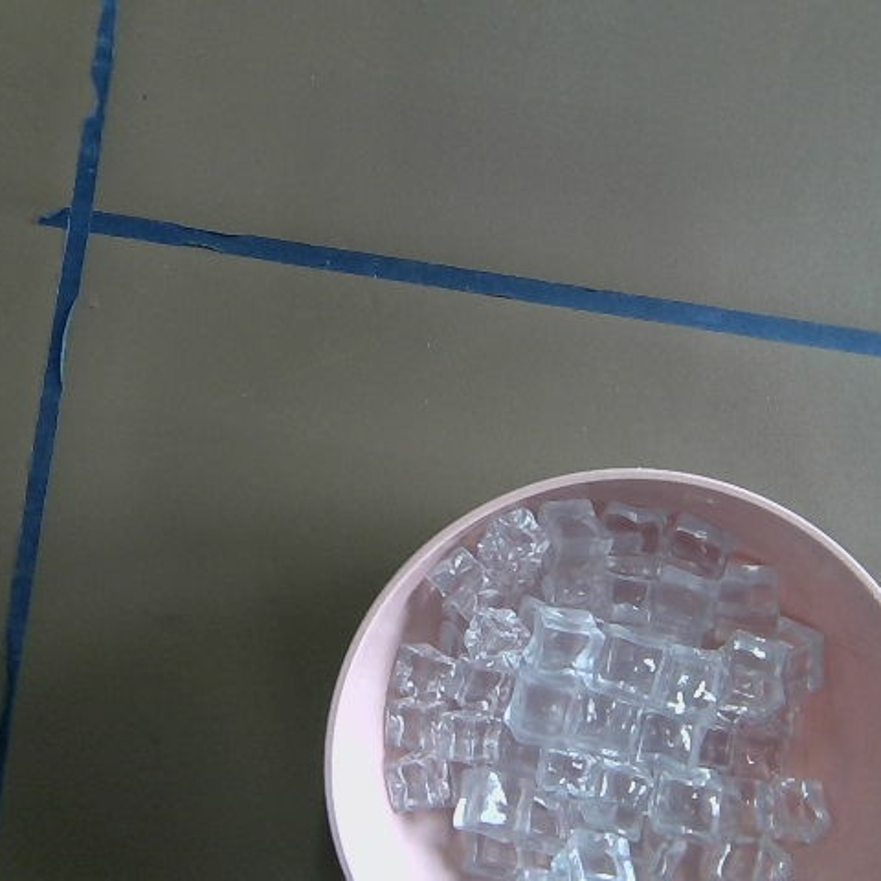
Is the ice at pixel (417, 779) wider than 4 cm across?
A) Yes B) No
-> B
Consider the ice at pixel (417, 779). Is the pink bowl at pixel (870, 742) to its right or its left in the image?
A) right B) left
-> A
